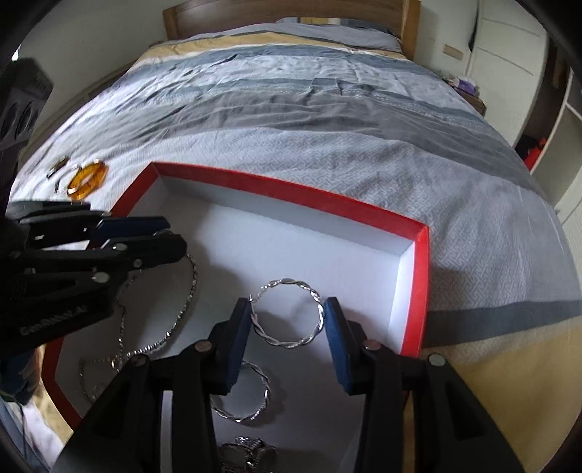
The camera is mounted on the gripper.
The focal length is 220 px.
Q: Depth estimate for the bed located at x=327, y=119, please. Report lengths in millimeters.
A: 235 mm
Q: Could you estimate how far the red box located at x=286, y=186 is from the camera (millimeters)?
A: 127 mm
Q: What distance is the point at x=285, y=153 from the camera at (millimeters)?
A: 193 mm
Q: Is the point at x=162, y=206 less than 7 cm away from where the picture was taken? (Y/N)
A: N
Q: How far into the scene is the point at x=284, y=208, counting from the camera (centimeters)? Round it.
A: 14 cm
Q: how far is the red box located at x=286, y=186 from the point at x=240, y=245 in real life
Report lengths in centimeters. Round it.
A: 5 cm
